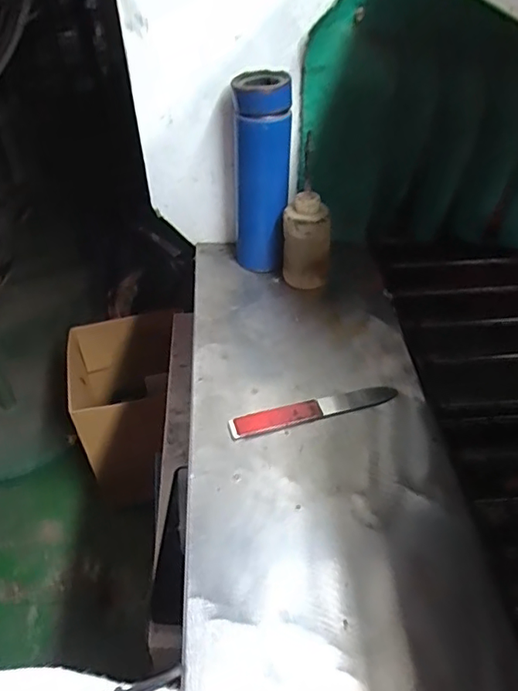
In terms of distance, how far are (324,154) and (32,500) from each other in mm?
1027

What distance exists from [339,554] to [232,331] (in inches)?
10.88

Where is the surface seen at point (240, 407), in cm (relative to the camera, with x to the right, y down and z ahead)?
(-1.8, 6.0, 53.1)

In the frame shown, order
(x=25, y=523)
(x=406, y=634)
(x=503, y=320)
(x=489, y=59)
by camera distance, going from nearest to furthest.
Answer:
(x=406, y=634)
(x=489, y=59)
(x=503, y=320)
(x=25, y=523)

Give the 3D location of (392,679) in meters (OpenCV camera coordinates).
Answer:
(0.088, 0.220, 0.360)

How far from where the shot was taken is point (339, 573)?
1.366 ft

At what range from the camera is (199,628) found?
387 millimetres

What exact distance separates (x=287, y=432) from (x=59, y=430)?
37.77 inches

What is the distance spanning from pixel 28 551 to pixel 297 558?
1.008 meters

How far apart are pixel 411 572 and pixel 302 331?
28.8 centimetres

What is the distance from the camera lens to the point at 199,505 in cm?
46.2

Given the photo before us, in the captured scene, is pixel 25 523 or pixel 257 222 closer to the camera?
pixel 257 222

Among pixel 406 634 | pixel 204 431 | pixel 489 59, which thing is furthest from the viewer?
pixel 489 59

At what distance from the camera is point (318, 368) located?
1.872ft

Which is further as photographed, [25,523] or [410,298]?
[25,523]

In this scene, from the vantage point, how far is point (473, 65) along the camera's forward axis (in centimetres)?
60.3

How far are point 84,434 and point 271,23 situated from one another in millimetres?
769

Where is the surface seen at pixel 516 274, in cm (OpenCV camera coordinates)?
(35.5, -9.8, 75.7)

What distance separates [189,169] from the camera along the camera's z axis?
0.690m

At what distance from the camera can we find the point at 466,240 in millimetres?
746

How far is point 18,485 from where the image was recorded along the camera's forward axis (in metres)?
1.272

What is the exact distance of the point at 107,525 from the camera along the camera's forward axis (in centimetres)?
121.2
